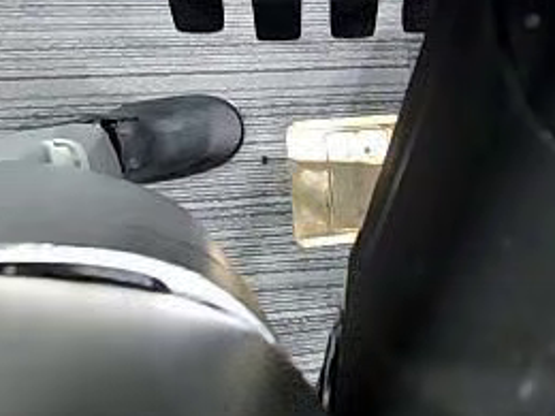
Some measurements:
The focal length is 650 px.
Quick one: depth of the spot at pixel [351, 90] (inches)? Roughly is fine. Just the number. 22
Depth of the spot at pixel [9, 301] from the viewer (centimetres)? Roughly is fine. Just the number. 9
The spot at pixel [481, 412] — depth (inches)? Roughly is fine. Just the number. 3
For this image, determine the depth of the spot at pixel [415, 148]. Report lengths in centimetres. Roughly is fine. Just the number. 6
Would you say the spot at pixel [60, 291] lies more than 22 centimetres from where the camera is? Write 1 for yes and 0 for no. 0
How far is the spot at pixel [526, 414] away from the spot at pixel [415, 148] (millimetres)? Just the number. 28
